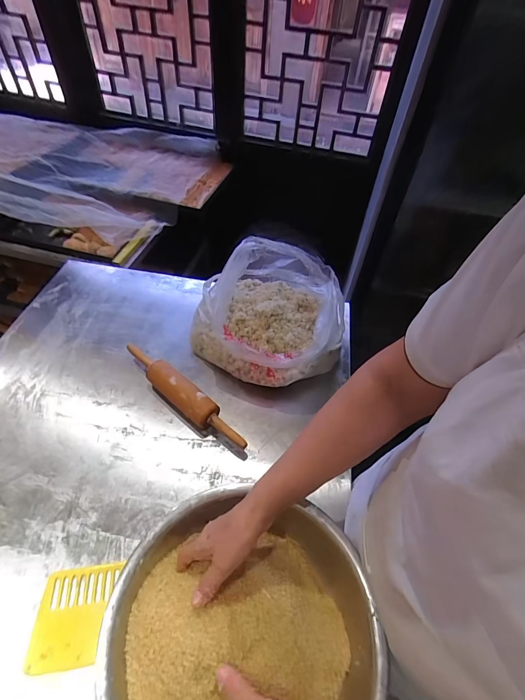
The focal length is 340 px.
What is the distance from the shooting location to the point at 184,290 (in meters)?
0.946

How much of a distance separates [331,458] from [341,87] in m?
1.237

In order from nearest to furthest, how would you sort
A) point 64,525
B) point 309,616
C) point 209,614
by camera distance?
point 209,614 → point 309,616 → point 64,525

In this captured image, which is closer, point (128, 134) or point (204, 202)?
point (204, 202)

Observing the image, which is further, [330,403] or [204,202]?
[204,202]

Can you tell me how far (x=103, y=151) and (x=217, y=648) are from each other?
1.643 metres

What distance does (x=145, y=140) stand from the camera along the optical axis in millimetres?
1429

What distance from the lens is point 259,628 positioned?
42.0 cm

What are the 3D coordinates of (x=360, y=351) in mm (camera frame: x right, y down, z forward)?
(349, 6, 1223)

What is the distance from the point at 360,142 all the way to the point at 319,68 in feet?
0.913

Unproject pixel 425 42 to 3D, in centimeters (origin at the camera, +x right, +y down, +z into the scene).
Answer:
(44.2, -83.3, 92.9)

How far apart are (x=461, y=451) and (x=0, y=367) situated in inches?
34.09

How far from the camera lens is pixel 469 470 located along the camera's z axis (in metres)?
0.224

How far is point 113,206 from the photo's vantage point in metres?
1.186

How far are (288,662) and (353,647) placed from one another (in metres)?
0.091

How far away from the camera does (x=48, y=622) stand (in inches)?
18.65

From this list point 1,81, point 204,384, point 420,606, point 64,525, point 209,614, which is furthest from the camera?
point 1,81

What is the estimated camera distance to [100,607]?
0.486 m

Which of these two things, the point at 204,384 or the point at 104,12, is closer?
the point at 204,384

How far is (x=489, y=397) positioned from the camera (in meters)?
0.239

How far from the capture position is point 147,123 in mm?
1433

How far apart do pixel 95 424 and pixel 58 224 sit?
0.779m

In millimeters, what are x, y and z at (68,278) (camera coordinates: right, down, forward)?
(-532, -197, 941)
